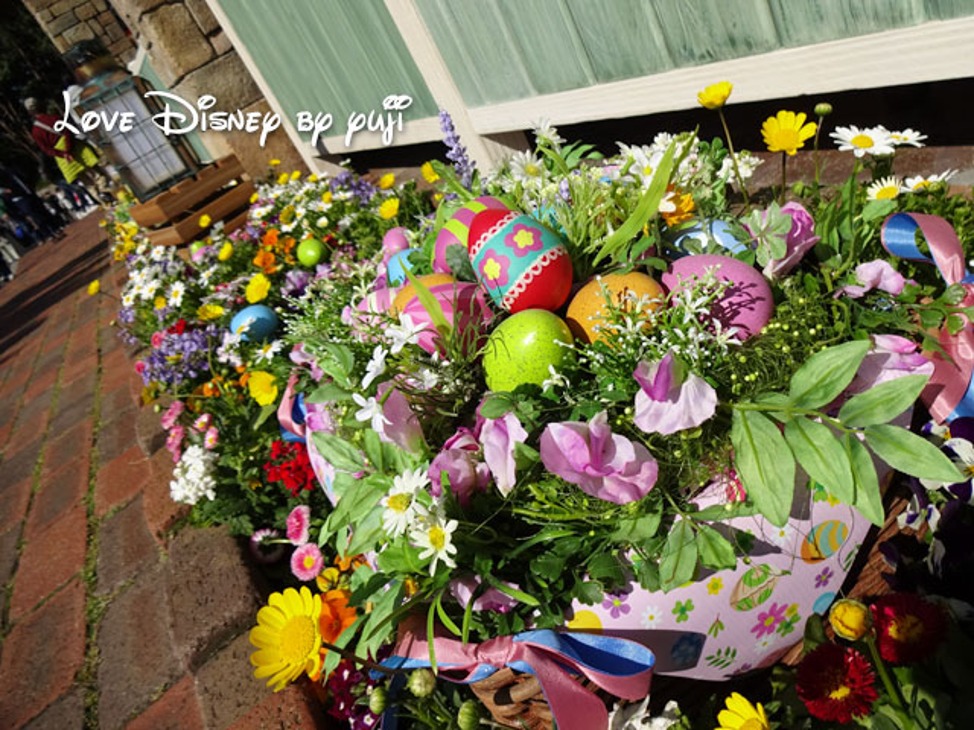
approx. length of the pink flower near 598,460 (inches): 2.0
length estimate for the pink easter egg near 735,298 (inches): 2.1
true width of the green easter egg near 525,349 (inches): 1.9
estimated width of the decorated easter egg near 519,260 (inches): 1.9
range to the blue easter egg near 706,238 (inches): 17.3
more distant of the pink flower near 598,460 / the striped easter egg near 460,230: striped easter egg
